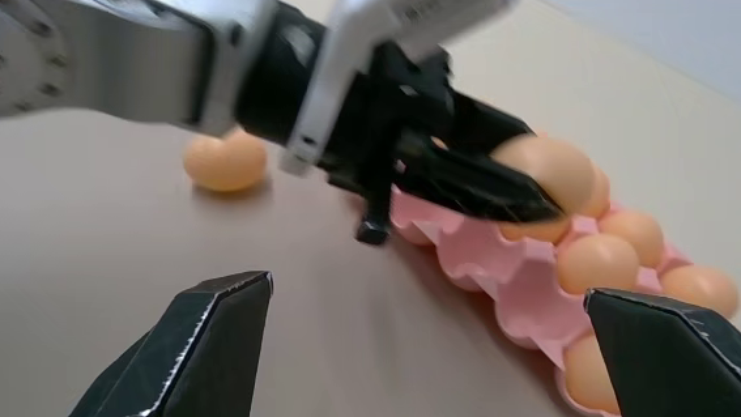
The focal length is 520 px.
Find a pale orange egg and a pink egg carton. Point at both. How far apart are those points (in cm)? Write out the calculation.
Pale orange egg: pixel (588, 386), depth ≈ 23.9 cm
Pink egg carton: pixel (541, 318), depth ≈ 25.5 cm
Difference across the image ≈ 3.5 cm
Depth difference = 25.5 - 23.9 = 1.6 cm
Total distance = √(difference across the image² + depth difference²) = √(3.5² + 1.6²) = 3.8 cm
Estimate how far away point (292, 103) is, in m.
0.192
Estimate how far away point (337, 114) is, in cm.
18.9
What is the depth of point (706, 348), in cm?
6.9
